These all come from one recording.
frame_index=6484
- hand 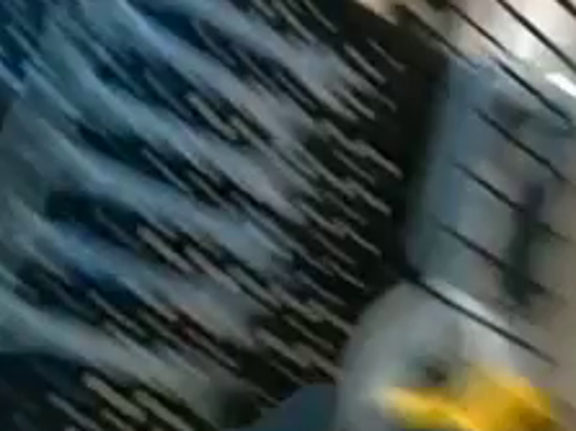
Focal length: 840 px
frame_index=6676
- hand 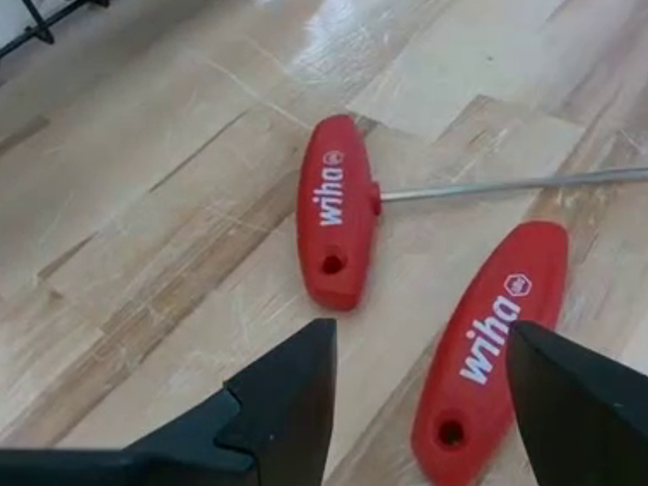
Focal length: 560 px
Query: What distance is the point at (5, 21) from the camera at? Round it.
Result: 0.24 m
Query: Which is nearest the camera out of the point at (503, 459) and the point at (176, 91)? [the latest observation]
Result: The point at (503, 459)
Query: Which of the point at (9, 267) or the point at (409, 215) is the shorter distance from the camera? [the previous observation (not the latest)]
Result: The point at (9, 267)
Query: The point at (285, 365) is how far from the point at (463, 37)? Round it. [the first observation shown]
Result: 0.31 m
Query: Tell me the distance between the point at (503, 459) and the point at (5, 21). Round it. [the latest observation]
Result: 0.25 m
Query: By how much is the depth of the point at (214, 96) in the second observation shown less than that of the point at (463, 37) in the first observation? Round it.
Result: 0.38 m
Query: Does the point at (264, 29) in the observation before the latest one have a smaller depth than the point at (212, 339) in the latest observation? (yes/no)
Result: No
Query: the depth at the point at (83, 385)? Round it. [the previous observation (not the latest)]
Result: 0.39 m
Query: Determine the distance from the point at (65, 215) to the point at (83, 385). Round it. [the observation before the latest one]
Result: 0.08 m
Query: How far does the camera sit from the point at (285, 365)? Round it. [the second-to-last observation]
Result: 0.45 m
